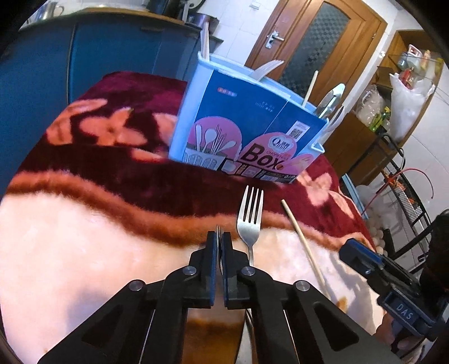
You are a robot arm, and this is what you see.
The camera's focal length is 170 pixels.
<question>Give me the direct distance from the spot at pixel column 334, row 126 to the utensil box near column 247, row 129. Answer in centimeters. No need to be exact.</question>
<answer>Around 15 centimeters</answer>
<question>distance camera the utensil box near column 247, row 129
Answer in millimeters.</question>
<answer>Around 150 millimeters</answer>
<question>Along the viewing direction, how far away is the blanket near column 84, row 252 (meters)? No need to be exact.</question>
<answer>Around 0.09 meters</answer>
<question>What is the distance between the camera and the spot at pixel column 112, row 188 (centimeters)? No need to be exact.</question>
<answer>Around 13 centimeters</answer>
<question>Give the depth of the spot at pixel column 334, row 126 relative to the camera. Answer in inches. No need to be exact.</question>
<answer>Around 8 inches</answer>
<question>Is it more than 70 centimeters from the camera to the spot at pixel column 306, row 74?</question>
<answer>Yes</answer>
